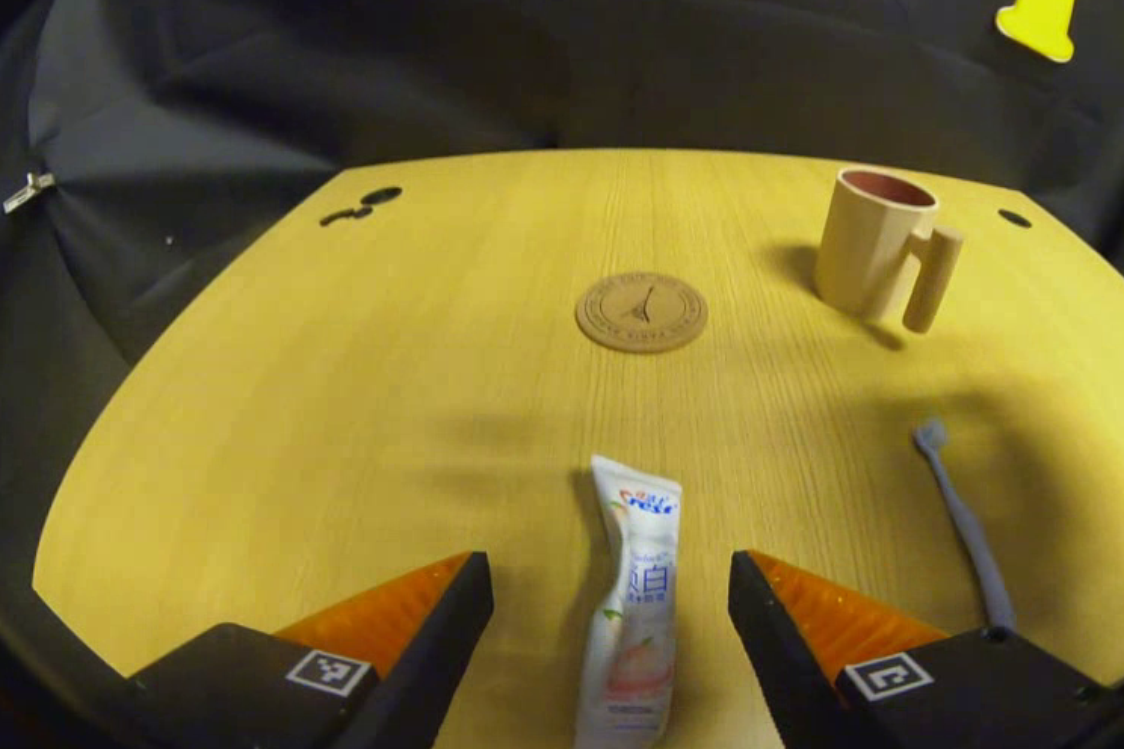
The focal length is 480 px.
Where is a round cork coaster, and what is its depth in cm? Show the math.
Location: (641, 308)
Opposite edges: (576, 312), (706, 312)
Apparent size = 706 - 576 = 130 px
True size: about 8.9 cm
Distance = focal length * true size / apparent size = 480 * 8.9 / 130 = 32.9 cm
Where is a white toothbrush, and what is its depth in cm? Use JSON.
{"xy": [929, 437], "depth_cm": 23.1}
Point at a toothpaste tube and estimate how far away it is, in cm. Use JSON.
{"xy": [627, 644], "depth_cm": 13.5}
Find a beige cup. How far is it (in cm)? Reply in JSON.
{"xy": [890, 255], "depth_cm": 28.6}
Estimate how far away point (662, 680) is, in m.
0.124
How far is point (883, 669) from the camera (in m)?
0.063
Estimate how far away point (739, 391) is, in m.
0.271
